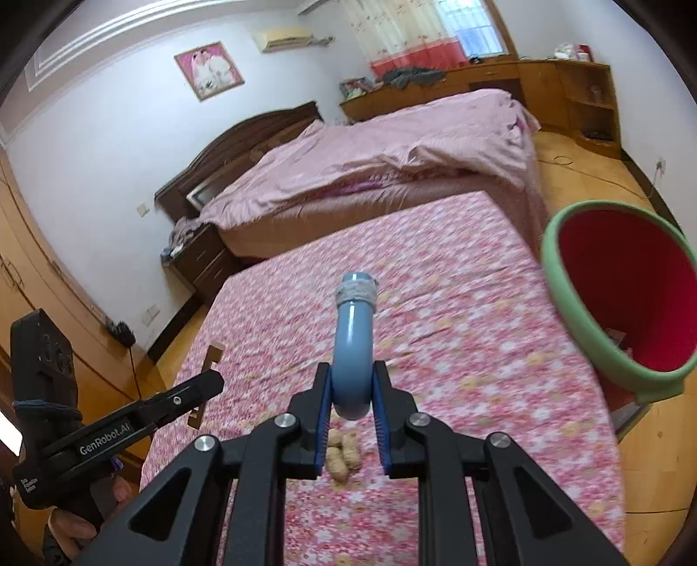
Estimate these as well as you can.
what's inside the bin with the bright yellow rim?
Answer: The bin's rim is green, not yellow, and its inside is dark red with a few bits of litter at the bottom.
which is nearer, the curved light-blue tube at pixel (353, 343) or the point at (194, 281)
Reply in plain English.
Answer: Between the curved light-blue tube at pixel (353, 343) and the point at (194, 281), the one that comes first in depth is the curved light-blue tube at pixel (353, 343).
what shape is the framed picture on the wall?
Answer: rectangular
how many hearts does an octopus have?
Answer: three hearts
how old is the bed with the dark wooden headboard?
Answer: Can't tell the bed's age from a photo.
